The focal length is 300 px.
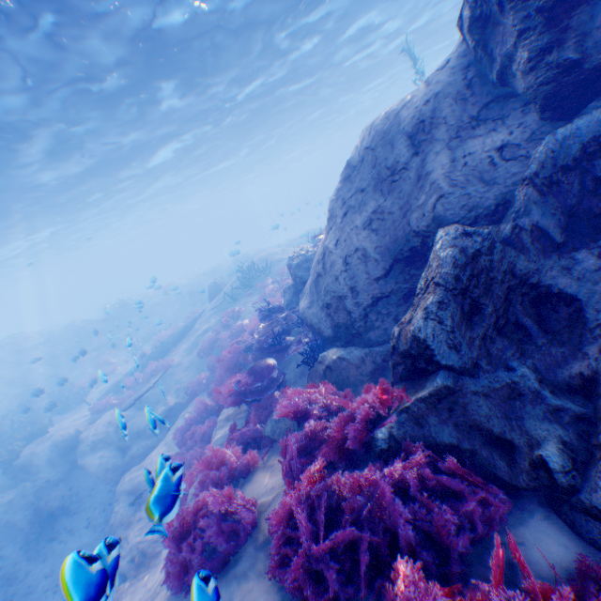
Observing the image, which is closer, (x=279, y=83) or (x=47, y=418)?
(x=47, y=418)

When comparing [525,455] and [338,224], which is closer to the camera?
[525,455]

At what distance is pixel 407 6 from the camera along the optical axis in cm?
1762

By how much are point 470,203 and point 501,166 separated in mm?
817

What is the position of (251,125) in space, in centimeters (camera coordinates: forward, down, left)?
(2589, -1509, 425)

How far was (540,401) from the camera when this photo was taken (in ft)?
10.1

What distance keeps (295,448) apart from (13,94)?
1507 cm

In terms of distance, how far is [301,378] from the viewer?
735cm

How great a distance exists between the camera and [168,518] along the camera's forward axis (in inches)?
111

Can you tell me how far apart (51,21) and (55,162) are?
10368 millimetres

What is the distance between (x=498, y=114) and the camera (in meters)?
4.79

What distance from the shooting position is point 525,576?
2.50 meters

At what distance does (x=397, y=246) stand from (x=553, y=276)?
2.61 meters

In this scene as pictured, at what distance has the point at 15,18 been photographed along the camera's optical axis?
8.02 metres

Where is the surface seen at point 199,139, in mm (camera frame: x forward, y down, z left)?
(23453, -12569, 7879)

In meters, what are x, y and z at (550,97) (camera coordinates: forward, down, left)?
(3.90, -2.64, -3.25)

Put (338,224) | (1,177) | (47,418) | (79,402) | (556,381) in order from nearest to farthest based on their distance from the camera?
(556,381) < (338,224) < (1,177) < (47,418) < (79,402)

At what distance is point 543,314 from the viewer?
3389 millimetres

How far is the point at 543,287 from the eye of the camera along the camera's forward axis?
3.39 m

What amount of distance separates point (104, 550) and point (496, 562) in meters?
3.50

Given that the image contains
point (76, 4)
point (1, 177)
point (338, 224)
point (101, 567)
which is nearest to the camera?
point (101, 567)

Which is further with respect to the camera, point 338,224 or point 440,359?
point 338,224

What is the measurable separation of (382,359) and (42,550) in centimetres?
1685
